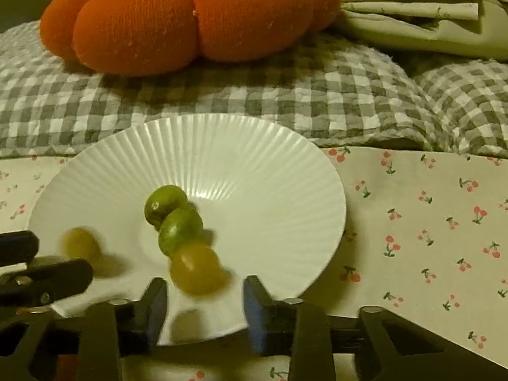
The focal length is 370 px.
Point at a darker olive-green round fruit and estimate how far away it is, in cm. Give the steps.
Position in the image: (168, 196)
Endpoints: (146, 220), (180, 187)
Size in pixels = √((180 − 146)² + (220 − 187)²) = 47 px
Physical size ≈ 3.3 cm
Distance = focal length × physical size ÷ size in pixels = 370 × 3.3 ÷ 47 = 26.0 cm
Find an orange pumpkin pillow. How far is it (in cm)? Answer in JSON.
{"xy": [146, 16], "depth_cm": 29.4}
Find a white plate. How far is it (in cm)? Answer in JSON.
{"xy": [269, 194], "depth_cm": 25.8}
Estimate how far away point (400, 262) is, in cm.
21.9
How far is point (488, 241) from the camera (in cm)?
21.0
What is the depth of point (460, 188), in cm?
24.7
